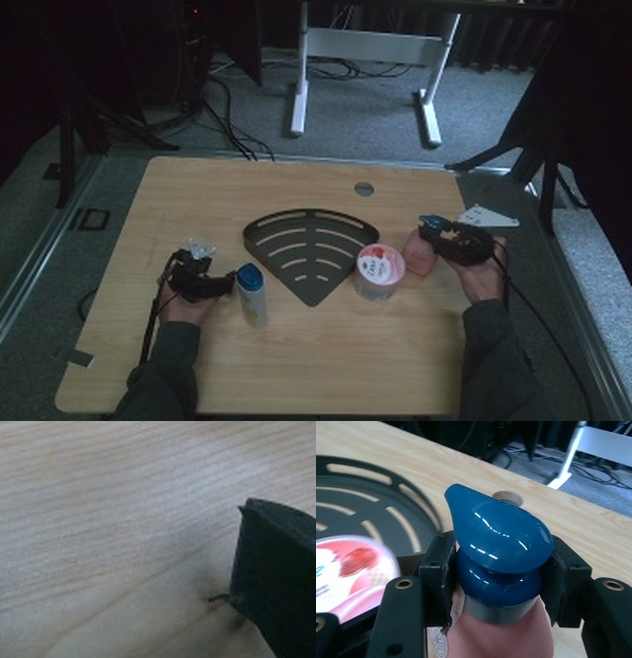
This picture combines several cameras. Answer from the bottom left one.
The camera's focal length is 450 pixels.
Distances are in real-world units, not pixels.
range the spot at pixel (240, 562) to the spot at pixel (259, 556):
6mm
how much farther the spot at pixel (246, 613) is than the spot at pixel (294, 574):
24mm
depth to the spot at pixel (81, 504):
111mm
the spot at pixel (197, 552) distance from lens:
113mm
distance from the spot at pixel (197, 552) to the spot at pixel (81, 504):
30mm
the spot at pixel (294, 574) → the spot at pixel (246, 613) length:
26mm
